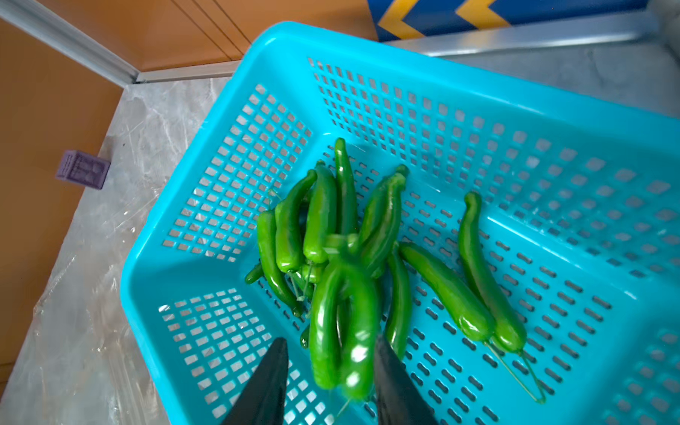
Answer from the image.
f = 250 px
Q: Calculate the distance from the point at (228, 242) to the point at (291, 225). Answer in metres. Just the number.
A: 0.098
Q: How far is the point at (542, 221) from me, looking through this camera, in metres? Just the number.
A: 0.173
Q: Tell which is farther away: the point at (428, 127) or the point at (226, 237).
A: point at (226, 237)
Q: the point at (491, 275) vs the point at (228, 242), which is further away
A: point at (228, 242)
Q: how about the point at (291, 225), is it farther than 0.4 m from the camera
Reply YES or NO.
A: NO
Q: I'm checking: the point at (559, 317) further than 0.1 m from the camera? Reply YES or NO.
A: YES
